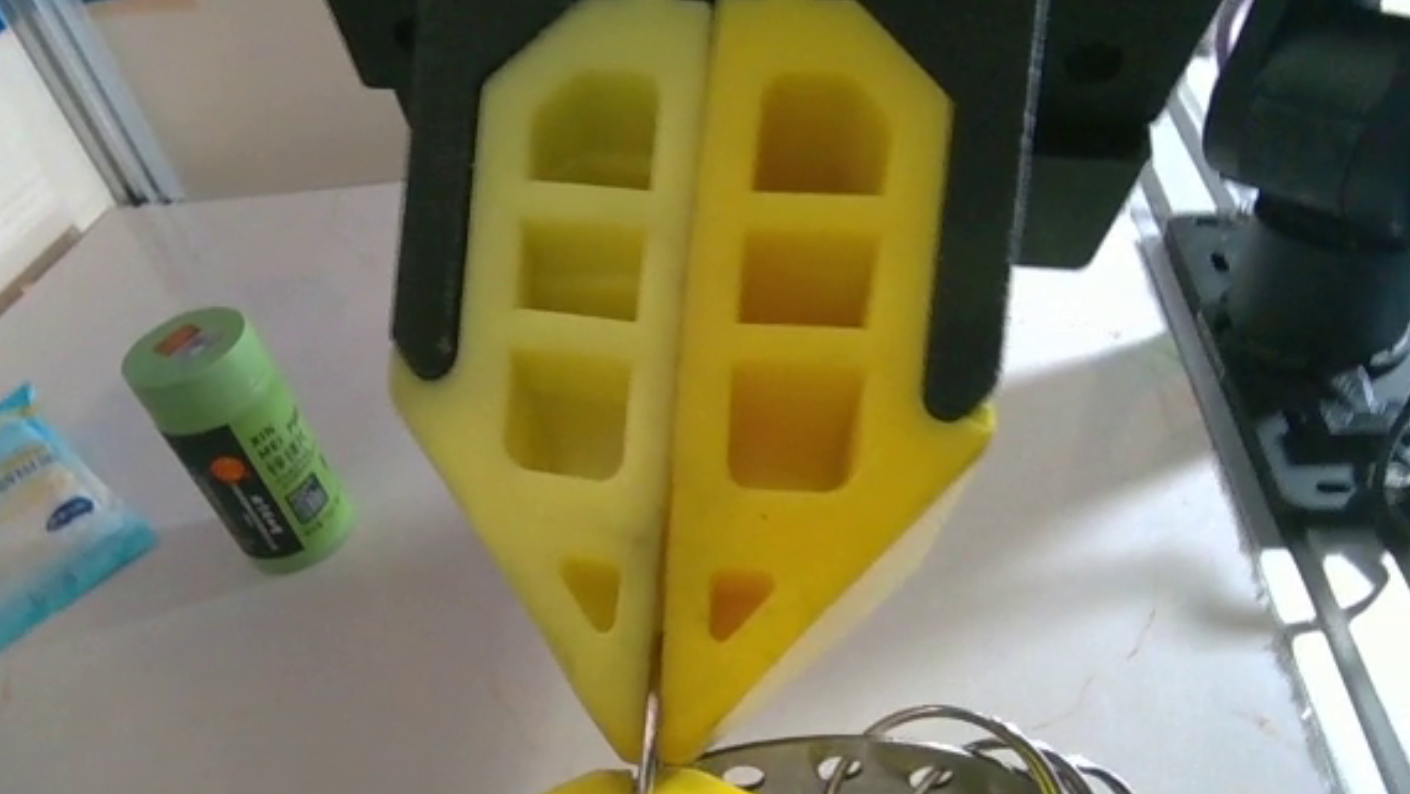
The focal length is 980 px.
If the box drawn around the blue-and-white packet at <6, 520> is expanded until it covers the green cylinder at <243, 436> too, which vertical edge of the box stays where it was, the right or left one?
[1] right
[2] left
[2] left
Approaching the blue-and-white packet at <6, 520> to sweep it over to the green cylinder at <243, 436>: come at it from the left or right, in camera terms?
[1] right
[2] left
[2] left
